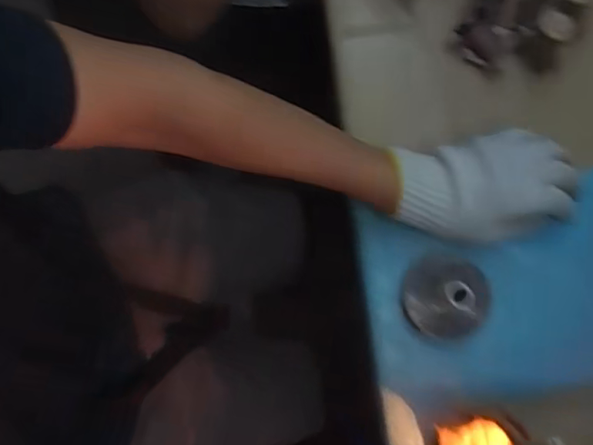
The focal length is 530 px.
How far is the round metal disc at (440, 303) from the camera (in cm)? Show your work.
Edge pixels: (400, 298), (491, 298)
Real span ≈ 8.3 cm
Span in pixels = 491 − 400 = 91 px
Distance from the camera = focal length × real span ÷ span in pixels = 530 × 8.3 ÷ 91 = 48.3 cm
